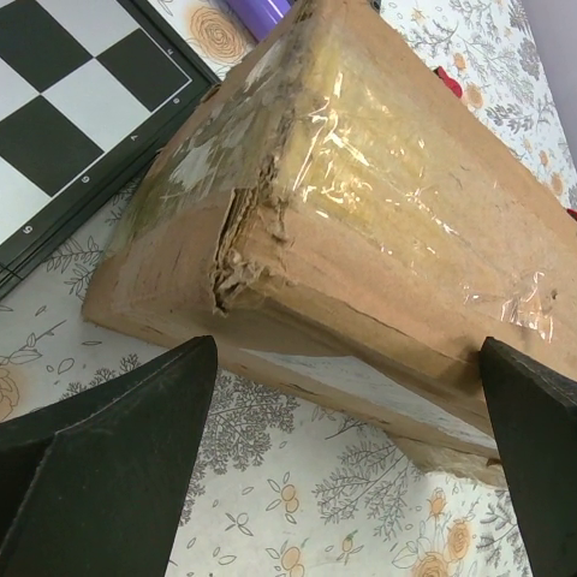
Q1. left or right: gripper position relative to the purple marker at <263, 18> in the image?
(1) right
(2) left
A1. (1)

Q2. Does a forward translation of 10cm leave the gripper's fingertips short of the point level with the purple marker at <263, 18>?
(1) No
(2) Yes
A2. (2)

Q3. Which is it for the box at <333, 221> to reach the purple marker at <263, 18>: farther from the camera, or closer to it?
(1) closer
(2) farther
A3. (2)

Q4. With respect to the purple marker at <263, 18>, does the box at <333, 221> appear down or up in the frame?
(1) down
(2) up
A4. (1)

